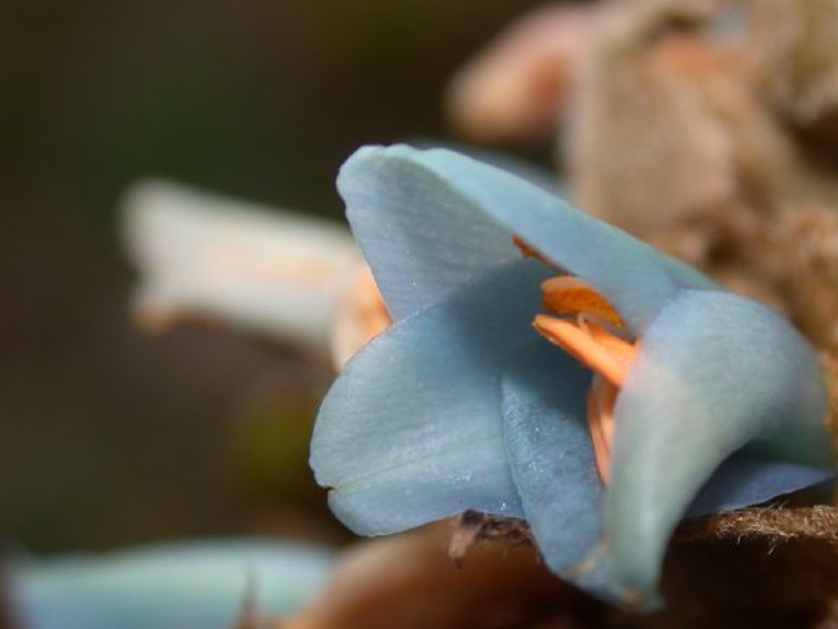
What's the depth of the flower petal at (480, 227) in this frame? A rough figure will do. 170 mm
How far from the camera would you say the flower center at (590, 350) is? A rough figure will do. 163 mm
